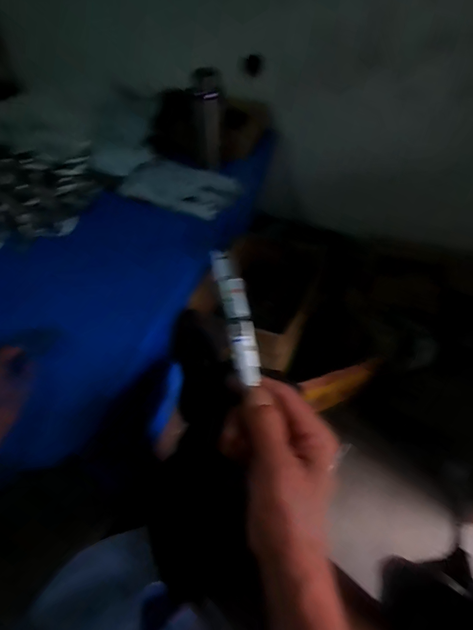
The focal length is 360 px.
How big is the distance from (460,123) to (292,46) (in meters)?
0.569

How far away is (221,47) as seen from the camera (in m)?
1.028

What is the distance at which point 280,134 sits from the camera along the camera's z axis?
4.093ft

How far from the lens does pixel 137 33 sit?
112.3 cm

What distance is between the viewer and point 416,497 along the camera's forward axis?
3.964 feet

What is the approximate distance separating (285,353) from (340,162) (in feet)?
2.428

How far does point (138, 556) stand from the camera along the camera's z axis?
0.443 m

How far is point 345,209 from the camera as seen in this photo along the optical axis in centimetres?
132.8

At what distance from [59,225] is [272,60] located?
81.9cm

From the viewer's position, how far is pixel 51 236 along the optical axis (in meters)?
0.816

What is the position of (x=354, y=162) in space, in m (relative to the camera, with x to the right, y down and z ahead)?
(0.414, -0.536, 1.272)

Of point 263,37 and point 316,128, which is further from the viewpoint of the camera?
point 316,128

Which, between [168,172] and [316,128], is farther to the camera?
[316,128]

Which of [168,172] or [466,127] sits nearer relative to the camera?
[168,172]

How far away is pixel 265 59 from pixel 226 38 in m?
0.141

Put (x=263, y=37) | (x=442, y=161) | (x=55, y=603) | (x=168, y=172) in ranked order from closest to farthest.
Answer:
(x=55, y=603) < (x=168, y=172) < (x=263, y=37) < (x=442, y=161)

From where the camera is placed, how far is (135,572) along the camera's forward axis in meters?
0.427

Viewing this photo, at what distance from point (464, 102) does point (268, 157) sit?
610mm

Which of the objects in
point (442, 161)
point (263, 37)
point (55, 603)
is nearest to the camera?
point (55, 603)

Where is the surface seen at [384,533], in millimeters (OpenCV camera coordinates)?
(400, 591, 979)

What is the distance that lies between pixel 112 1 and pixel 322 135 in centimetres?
73.8

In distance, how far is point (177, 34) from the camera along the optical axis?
1249mm

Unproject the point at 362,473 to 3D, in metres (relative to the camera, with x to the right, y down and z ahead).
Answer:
(0.411, 0.519, 1.183)
